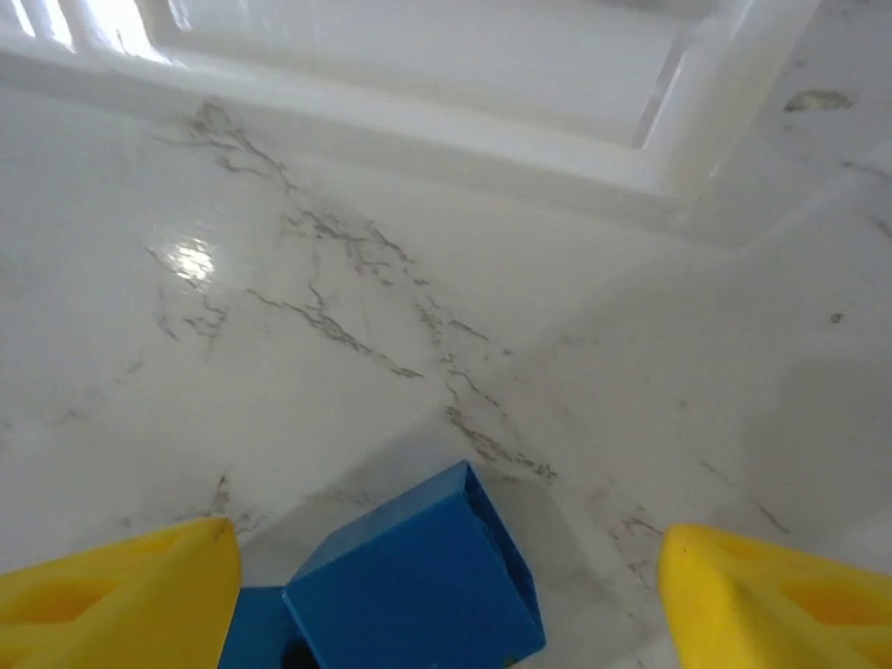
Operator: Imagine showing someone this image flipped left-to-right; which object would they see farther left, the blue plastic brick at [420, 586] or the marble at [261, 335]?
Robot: The blue plastic brick.
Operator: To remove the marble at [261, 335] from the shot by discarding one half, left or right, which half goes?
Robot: Left.
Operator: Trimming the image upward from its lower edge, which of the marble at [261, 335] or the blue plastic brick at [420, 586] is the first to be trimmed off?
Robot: The blue plastic brick.
